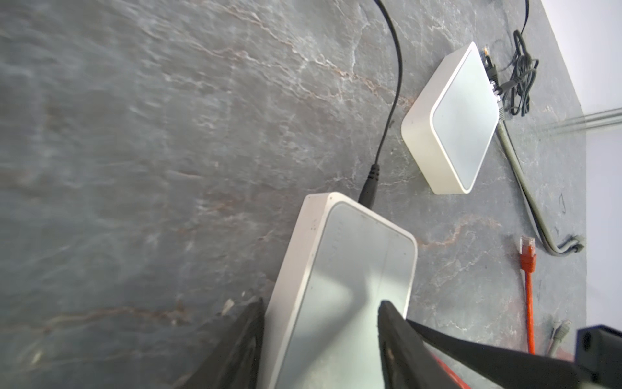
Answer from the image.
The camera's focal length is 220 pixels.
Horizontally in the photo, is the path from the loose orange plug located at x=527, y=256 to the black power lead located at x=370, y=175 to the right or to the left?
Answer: left
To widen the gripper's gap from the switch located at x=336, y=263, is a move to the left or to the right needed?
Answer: left
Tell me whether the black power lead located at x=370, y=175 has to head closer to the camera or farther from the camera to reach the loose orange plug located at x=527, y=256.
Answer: farther
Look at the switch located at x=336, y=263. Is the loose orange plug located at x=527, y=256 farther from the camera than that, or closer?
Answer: farther
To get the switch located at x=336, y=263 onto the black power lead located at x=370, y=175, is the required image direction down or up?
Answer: up
